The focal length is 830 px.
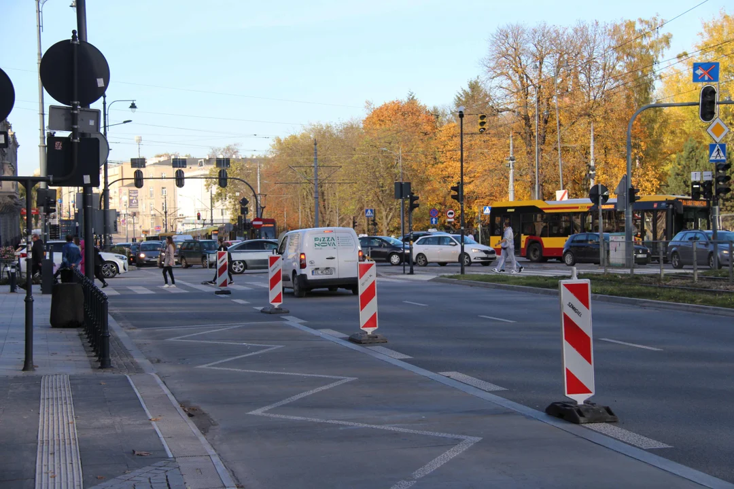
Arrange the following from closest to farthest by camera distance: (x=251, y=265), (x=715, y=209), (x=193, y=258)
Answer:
(x=715, y=209)
(x=251, y=265)
(x=193, y=258)

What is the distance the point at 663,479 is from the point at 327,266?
54.0 feet

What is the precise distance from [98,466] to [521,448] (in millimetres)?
2985

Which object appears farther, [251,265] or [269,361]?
[251,265]

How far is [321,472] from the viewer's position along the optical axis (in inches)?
222

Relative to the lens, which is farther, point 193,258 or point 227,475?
point 193,258

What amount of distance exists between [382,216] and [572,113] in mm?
24045

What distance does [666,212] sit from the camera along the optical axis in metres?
40.9

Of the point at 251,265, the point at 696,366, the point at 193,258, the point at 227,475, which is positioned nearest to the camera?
the point at 227,475

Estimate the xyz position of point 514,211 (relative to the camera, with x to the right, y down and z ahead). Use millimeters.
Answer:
(7923, -1775, 44938)

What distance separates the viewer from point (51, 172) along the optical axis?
9406 mm

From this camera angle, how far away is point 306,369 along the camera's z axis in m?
10.1

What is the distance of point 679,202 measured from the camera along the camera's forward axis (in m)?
41.0

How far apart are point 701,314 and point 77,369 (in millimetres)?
11878

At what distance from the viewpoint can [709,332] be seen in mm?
13305

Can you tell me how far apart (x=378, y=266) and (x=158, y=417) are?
3599cm

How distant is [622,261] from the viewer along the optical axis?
87.4 ft

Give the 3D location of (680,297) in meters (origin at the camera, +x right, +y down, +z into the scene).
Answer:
(6.86, 1.17, 18.25)

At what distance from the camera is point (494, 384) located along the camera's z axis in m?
8.90

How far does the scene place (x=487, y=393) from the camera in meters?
8.34

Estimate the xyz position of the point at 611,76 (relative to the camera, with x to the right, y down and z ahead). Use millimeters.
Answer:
(15984, -11004, 54594)

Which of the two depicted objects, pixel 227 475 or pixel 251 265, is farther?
pixel 251 265

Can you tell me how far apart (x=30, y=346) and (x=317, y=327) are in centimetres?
624
